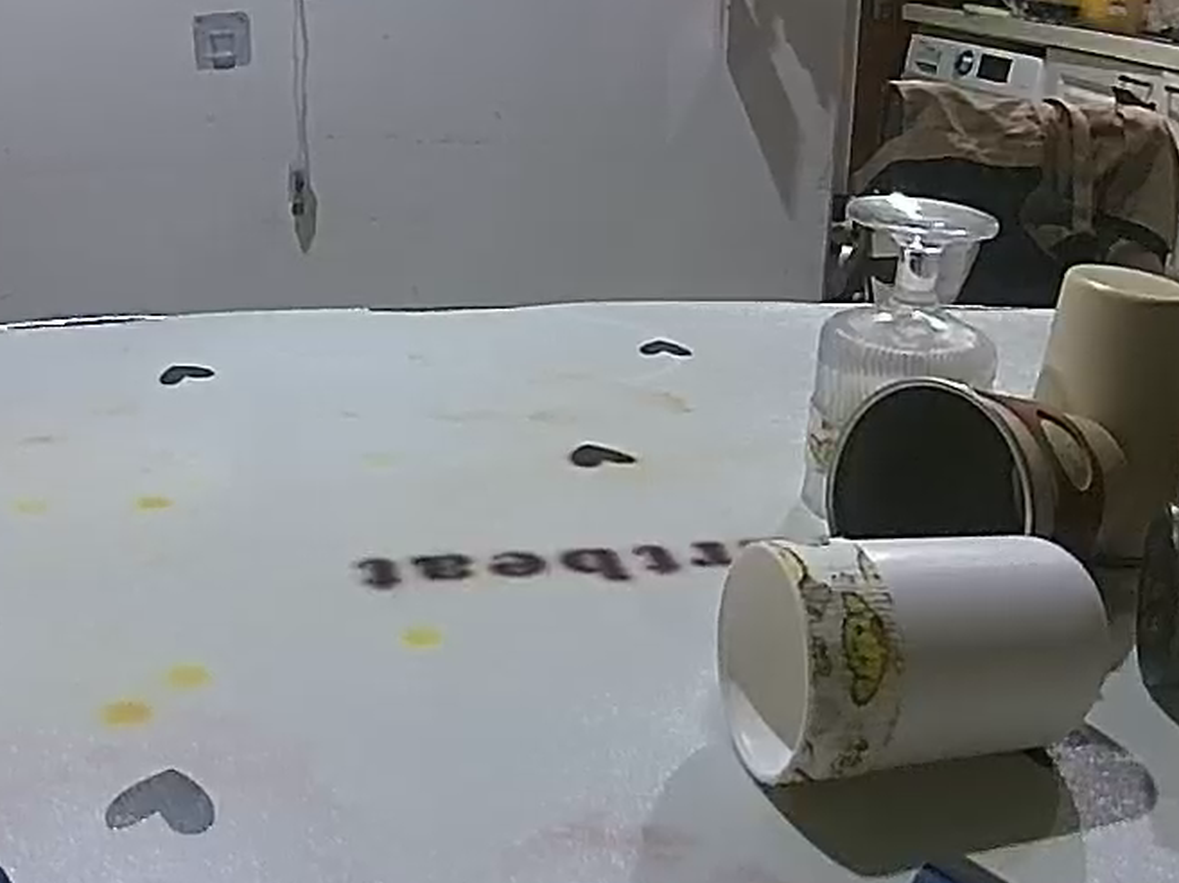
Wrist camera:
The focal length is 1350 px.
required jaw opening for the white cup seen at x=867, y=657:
0.06 m
